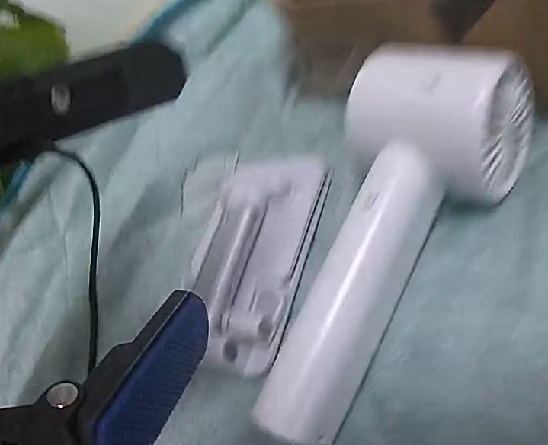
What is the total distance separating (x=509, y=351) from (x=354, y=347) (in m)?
0.054

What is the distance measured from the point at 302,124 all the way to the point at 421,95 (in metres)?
0.120

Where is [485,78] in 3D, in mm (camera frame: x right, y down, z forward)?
(71, -48, 142)

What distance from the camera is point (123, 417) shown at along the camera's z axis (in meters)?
0.080

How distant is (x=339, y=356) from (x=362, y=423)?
30 mm

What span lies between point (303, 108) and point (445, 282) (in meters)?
0.150

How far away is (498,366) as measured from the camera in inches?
5.64

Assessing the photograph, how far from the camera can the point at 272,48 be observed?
0.346m

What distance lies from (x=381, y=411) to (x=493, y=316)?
54 millimetres

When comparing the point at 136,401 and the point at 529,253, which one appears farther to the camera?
the point at 529,253

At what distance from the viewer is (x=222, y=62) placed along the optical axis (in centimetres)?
37.6

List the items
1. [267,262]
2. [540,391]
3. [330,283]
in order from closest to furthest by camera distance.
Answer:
[540,391], [330,283], [267,262]

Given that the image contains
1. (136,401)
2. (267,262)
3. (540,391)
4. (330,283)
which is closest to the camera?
(136,401)

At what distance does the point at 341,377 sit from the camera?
0.159 metres

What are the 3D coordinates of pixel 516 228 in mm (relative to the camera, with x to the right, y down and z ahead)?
(92, 4, 163)

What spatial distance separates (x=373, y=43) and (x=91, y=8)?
23.09 inches

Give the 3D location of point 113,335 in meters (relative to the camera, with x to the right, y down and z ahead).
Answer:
(-0.097, 0.067, 0.261)

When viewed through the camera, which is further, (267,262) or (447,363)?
(267,262)

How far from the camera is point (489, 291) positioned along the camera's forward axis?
15.8cm

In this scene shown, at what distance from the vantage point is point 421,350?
0.163 metres

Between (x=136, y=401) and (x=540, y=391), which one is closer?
(x=136, y=401)

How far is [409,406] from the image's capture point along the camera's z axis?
0.156 m

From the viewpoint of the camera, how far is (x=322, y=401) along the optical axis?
15.5 cm
